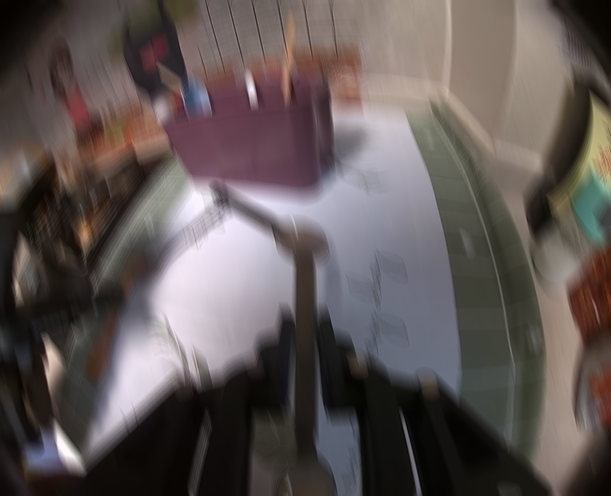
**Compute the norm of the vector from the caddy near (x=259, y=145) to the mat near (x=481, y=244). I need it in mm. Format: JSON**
{"result_mm": 223}

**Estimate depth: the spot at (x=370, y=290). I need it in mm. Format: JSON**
{"result_mm": 167}

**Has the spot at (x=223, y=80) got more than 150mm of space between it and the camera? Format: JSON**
{"result": true}

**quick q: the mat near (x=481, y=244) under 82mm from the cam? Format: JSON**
{"result": false}

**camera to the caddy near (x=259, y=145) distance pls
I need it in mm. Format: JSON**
{"result_mm": 192}

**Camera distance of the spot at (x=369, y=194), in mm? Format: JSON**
{"result_mm": 222}

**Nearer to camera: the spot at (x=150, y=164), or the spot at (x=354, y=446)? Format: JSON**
{"result": "spot at (x=354, y=446)"}

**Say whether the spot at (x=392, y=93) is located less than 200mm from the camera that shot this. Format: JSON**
{"result": false}

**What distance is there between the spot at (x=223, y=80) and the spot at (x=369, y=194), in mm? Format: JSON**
{"result_mm": 363}

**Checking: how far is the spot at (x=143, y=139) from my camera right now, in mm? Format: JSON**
{"result_mm": 435}

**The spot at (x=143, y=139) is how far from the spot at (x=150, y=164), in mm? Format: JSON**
{"result_mm": 192}

